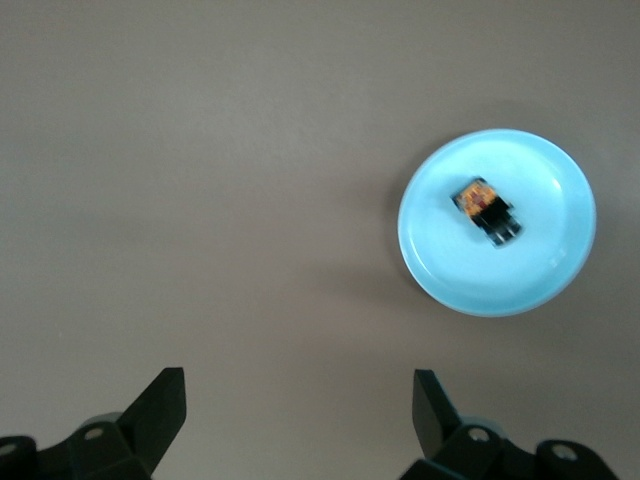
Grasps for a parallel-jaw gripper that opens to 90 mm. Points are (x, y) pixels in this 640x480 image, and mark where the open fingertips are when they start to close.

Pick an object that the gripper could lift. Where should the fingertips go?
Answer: [[475, 246], [510, 193]]

